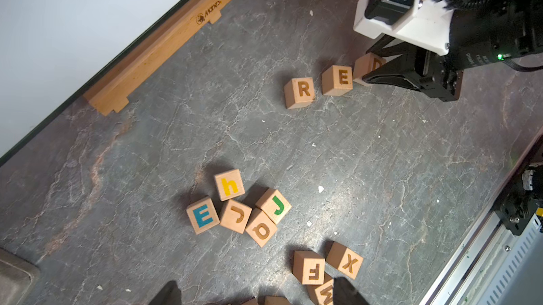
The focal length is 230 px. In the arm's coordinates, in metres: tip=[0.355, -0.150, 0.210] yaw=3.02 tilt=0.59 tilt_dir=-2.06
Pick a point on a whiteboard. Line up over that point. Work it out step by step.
Whiteboard: pixel (35, 23)
Going straight down, the gripper lands at: (222, 221)
Gap right in the picture: about -0.139 m
Gap up in the picture: about 0.147 m
Picture right, in the arm's axes = (cos(yaw), sin(yaw)) = (cos(3.02), sin(3.02)) = (-0.993, 0.121)
Picture up, in the arm's axes = (-sin(yaw), cos(yaw)) = (-0.121, -0.993)
Move = gap right * picture right + gap up * picture up = -0.139 * (-0.993, 0.121) + 0.147 * (-0.121, -0.993) = (0.120, -0.163) m
Goal = tip + move = (0.355, -0.150) + (0.120, -0.163) = (0.475, -0.313) m
Distance to move = sqrt(0.120^2 + (-0.163)^2) = 0.202 m
Lined up already (within 0.02 m)? 0.202 >= 0.02, so no
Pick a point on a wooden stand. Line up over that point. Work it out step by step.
Wooden stand: pixel (107, 93)
Going straight down, the gripper lands at: (222, 221)
Gap right in the picture: about -0.108 m
Gap up in the picture: about 0.119 m
Picture right, in the arm's axes = (cos(yaw), sin(yaw)) = (cos(3.02), sin(3.02)) = (-0.993, 0.121)
Picture up, in the arm's axes = (-sin(yaw), cos(yaw)) = (-0.121, -0.993)
Move = gap right * picture right + gap up * picture up = -0.108 * (-0.993, 0.121) + 0.119 * (-0.121, -0.993) = (0.093, -0.131) m
Goal = tip + move = (0.355, -0.150) + (0.093, -0.131) = (0.448, -0.281) m
Distance to move = sqrt(0.093^2 + (-0.131)^2) = 0.161 m
Lined up already (within 0.02 m)? 0.161 >= 0.02, so no
